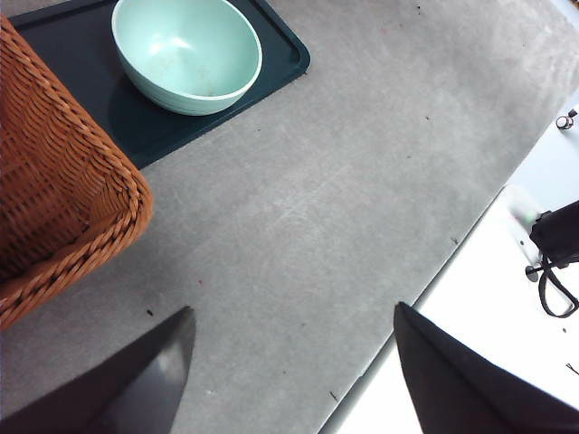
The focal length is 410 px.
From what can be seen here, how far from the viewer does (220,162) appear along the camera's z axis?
0.372m

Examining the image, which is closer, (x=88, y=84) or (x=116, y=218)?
(x=116, y=218)

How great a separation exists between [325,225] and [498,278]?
0.699 ft

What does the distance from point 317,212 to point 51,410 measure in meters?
0.329

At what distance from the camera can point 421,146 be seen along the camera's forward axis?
0.488 m

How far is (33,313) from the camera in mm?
273

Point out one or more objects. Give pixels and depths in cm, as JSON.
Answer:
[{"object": "mint-teal bowl", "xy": [185, 54], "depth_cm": 39.3}]

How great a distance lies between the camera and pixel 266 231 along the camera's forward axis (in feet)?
1.193

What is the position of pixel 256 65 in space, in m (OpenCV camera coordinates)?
(-0.035, -0.132, 0.356)

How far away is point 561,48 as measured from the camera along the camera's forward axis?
73.3cm

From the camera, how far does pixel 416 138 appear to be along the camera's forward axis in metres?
0.489

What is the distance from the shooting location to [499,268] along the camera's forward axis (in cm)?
46.3

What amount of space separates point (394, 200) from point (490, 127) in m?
0.222

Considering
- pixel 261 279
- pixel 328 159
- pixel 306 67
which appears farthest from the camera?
pixel 306 67

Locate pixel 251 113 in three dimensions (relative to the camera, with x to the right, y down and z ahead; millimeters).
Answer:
(-44, -103, 407)

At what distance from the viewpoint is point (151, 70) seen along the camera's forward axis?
37.3 cm

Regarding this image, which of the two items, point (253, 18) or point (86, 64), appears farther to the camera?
point (253, 18)

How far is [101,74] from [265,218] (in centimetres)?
18.7
